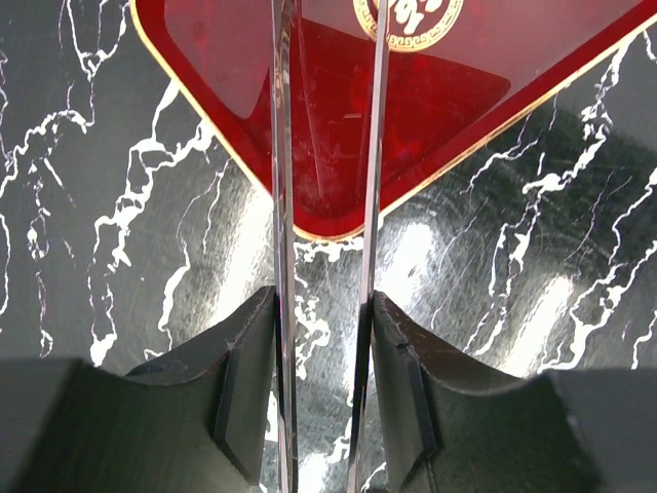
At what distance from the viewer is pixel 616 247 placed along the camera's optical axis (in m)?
0.229

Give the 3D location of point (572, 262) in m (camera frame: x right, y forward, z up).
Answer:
(0.142, 0.233, -0.007)

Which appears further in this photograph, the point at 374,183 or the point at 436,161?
the point at 436,161

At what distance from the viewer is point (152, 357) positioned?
267mm

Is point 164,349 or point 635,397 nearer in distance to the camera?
point 635,397

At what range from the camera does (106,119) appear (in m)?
0.227

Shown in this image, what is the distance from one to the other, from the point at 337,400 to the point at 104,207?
191mm

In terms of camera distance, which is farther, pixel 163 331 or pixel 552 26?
pixel 163 331

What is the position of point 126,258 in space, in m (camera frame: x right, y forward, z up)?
(-0.127, 0.249, -0.005)

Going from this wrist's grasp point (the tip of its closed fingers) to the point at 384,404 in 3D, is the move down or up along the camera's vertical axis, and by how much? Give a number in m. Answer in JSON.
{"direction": "down", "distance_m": 0.026}

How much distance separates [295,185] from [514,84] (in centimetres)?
12.8

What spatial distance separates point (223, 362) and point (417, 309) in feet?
0.599

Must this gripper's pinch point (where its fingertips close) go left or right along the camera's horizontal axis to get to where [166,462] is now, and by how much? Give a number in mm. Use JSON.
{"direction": "left", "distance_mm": 21}

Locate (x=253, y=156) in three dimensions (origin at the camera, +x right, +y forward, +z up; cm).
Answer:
(-4.2, 21.8, 5.1)

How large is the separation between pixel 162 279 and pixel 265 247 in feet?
0.231

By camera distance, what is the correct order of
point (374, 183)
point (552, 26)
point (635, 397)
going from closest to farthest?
point (635, 397) < point (374, 183) < point (552, 26)

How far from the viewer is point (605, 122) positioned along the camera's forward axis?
0.212 metres

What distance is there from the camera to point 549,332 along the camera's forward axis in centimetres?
24.6

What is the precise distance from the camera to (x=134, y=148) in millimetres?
230

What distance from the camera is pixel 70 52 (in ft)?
0.717

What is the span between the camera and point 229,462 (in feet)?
0.259

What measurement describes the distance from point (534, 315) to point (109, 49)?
289mm

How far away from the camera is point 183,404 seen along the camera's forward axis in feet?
0.175

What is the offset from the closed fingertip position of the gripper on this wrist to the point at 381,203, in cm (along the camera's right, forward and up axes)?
(3.0, 6.8, 4.4)

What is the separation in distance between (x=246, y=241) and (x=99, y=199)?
0.093m

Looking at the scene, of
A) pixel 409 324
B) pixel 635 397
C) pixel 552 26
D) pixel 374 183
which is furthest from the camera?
pixel 552 26

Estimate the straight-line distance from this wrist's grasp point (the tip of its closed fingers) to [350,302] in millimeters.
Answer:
101
